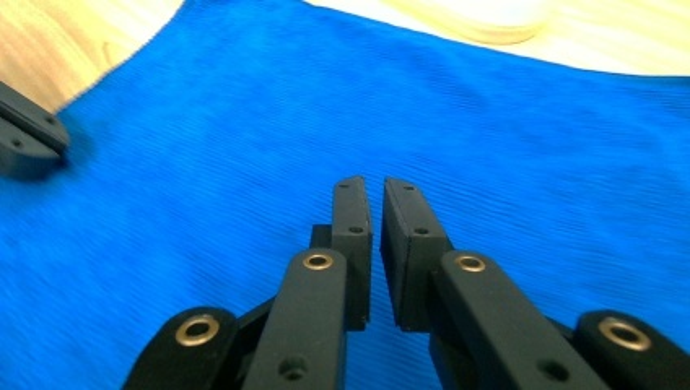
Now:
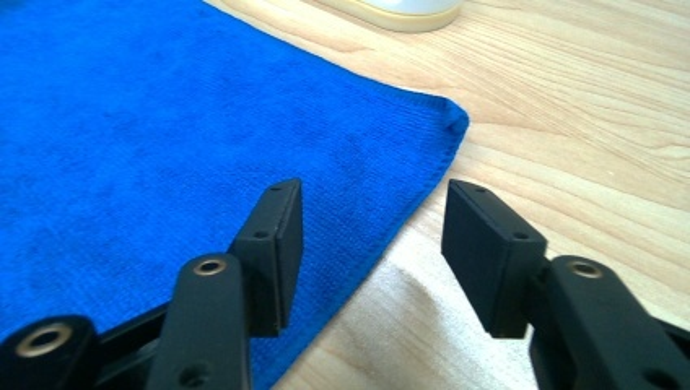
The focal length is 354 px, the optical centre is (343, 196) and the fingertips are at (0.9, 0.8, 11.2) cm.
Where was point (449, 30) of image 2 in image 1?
[534, 43]
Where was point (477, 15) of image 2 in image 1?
[563, 28]
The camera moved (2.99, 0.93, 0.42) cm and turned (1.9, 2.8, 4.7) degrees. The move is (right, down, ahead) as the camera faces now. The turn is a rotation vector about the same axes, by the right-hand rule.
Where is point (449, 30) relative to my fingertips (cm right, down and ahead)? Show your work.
Same point in image 1: (534, 43)
Lens distortion: small
With the camera's turn undone = (534, 43) rotated by (-1.9, -2.8, -4.7) degrees = (498, 46)
Disparity in x = 498 − 449 = 49 px
Pixels from centre = 498 − 343 = 155 px
Depth = (focal length × move right − pixels from centre × move ahead) ÷ disparity = (354 × 2.99 − 155 × 0.42) ÷ 49 = (1058.46 − 65.1) ÷ 49 = 993.36 ÷ 49 = 20.3 cm
Right of the camera = (x − centre x) × depth ÷ focal length = (449 − 343) × 20.3 ÷ 354 = 6.1 cm
Down from the camera = (y − centre y) × depth ÷ focal length = (30 − 196) × 20.3 ÷ 354 = -9.5 cm
From the fingertips = (right, down, depth) − fingertips = (6.1, -9.5, 20.3) − (0.9, 0.8, 11.2) = (5.2, -10.3, 9.1) cm
Would closing now pinch that exact spot? no
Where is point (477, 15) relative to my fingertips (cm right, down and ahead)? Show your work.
Same point in image 1: (563, 28)
Lens distortion: small
With the camera's turn undone = (563, 28) rotated by (-1.9, -2.8, -4.7) degrees = (523, 31)
Disparity in x = 523 − 477 = 46 px
Pixels from centre = 523 − 343 = 180 px
Depth = (focal length × move right − pixels from centre × move ahead) ÷ disparity = (354 × 2.99 − 180 × 0.42) ÷ 46 = (1058.46 − 75.6) ÷ 46 = 982.86 ÷ 46 = 21.4 cm
Right of the camera = (x − centre x) × depth ÷ focal length = (477 − 343) × 21.4 ÷ 354 = 8.1 cm
Down from the camera = (y − centre y) × depth ÷ focal length = (15 − 196) × 21.4 ÷ 354 = -10.9 cm
From the fingertips = (right, down, depth) − fingertips = (8.1, -10.9, 21.4) − (0.9, 0.8, 11.2) = (7.2, -11.7, 10.2) cm
Would closing now pinch that exact spot? no
